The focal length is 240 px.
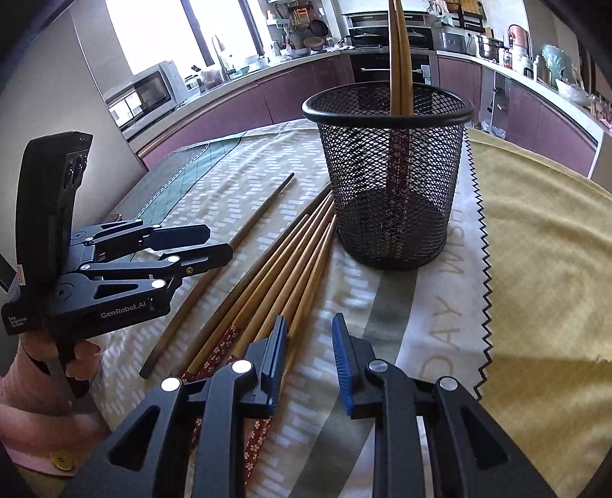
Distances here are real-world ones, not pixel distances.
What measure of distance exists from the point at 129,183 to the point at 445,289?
2.390ft

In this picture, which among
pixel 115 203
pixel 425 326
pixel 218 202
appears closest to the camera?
pixel 425 326

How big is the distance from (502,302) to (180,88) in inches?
48.33

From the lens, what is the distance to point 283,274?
15.8 centimetres

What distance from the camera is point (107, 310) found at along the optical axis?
0.081 metres

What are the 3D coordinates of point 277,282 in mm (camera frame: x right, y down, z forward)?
(-20, 11, 154)

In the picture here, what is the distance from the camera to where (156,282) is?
10.4 centimetres

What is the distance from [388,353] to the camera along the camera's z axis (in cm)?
11.1

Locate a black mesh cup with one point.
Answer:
[390, 172]

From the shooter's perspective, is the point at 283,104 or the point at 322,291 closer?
the point at 322,291

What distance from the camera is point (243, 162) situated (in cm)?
29.1

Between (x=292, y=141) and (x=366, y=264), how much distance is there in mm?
232

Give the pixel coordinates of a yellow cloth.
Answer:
(543, 268)

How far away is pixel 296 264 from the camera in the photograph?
0.532 feet

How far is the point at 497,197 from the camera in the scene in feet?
0.505

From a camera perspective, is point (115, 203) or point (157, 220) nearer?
point (157, 220)

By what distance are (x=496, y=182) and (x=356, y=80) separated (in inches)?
91.65

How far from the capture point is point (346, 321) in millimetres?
130

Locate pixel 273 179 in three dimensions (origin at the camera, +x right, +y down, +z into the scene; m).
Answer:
(-0.038, -0.094, 0.244)
